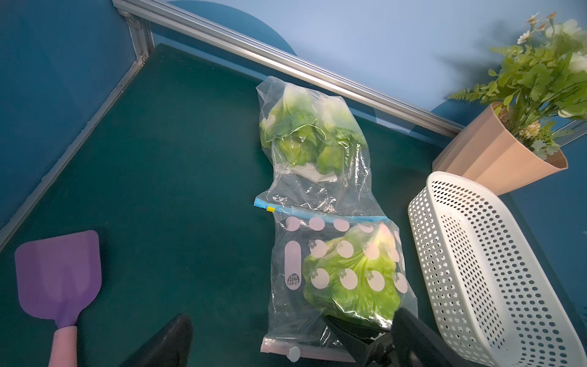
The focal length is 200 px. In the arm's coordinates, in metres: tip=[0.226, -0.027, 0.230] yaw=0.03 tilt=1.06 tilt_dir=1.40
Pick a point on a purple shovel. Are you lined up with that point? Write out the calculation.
Purple shovel: pixel (60, 276)
Spot straight below the gripper: (235, 330)
Gap right in the picture ≈ -0.206 m
Gap up in the picture ≈ 0.049 m
Picture right, in the arm's axes = (cos(yaw), sin(yaw)) = (cos(0.03), sin(0.03)) = (1.000, 0.030)
Picture up, in the arm's axes = (-sin(yaw), cos(yaw)) = (-0.030, 1.000)
Move = gap right × picture right + gap up × picture up = -0.206 × (1.000, 0.030) + 0.049 × (-0.030, 1.000) = (-0.207, 0.043) m
New position = tip + move = (0.226, -0.027) + (-0.207, 0.043) = (0.019, 0.016) m
Distance to move = √((-0.207)² + 0.043²) = 0.211 m
Lined up (within 0.02 m)? 0.211 ≥ 0.02, so no
